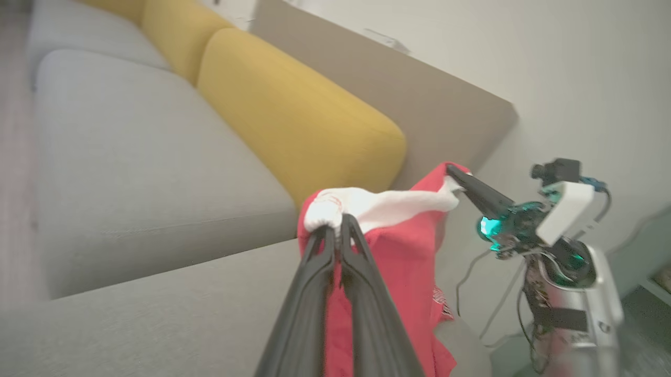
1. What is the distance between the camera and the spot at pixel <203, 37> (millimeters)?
1310
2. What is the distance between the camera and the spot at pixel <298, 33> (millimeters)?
1295
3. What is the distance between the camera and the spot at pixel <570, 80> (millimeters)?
791
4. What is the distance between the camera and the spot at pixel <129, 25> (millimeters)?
1655
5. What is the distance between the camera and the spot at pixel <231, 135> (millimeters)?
965
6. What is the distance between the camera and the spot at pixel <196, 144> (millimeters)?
780
